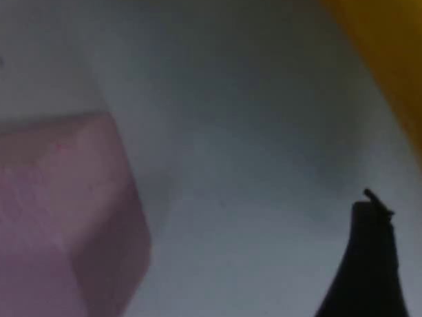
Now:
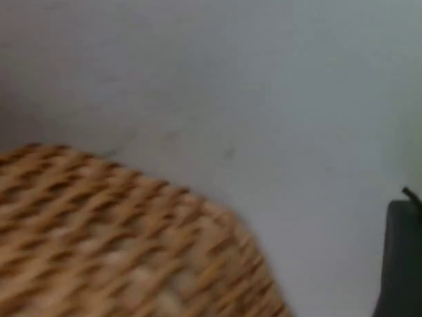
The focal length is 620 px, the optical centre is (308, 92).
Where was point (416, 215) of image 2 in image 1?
on the gripper
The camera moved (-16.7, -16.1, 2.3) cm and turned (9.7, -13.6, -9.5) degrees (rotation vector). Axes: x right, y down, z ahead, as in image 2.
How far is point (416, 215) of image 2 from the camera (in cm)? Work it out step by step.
Same point in image 1: it moves with the camera, so can't triangulate
Estimated depth ≈ 10.5 cm
